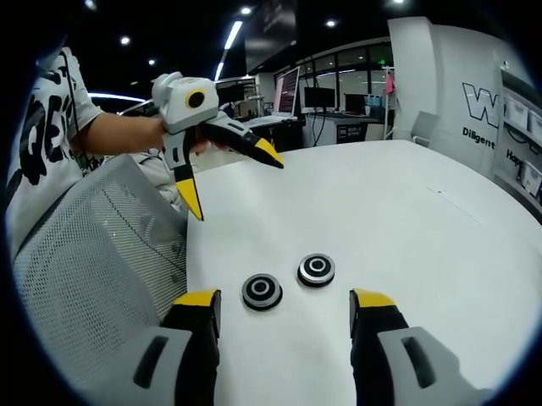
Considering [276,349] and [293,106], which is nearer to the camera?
[276,349]

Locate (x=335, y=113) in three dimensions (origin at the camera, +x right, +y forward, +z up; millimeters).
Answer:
(785, 2111, 1280)

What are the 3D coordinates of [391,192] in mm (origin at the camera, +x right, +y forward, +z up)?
(261, 352, 36)

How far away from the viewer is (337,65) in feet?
9.70

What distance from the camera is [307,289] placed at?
0.19m

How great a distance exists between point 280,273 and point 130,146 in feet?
1.06

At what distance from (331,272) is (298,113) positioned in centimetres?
71.3

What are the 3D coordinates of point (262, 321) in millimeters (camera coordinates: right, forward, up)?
(-16, 159, -118)

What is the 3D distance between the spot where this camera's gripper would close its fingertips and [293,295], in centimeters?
7.0

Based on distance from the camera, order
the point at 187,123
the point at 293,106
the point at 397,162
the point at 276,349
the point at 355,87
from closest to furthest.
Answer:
the point at 276,349
the point at 187,123
the point at 397,162
the point at 293,106
the point at 355,87

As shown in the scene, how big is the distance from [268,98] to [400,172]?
4.68 meters

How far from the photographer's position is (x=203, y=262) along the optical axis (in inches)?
9.25

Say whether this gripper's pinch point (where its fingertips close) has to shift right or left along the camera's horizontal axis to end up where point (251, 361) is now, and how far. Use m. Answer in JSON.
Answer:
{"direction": "left", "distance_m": 0.028}

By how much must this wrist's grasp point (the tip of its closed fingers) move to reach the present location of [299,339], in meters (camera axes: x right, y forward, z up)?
(0.017, 0.013, -0.066)

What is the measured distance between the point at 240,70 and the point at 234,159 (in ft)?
9.39

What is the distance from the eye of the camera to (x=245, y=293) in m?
0.17

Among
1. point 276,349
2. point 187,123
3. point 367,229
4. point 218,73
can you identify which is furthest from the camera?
point 218,73

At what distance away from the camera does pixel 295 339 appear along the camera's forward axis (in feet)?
0.46

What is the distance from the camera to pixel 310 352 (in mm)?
126

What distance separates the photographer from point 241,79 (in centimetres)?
392.4

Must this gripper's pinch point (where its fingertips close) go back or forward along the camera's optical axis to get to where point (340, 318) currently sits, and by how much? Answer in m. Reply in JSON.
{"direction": "forward", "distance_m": 0.027}

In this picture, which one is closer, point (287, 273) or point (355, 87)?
point (287, 273)

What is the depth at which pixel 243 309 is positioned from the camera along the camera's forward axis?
0.567 feet

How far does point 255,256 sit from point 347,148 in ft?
1.99

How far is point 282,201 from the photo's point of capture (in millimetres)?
355

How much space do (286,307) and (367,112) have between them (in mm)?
2761

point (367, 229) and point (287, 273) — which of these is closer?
point (287, 273)
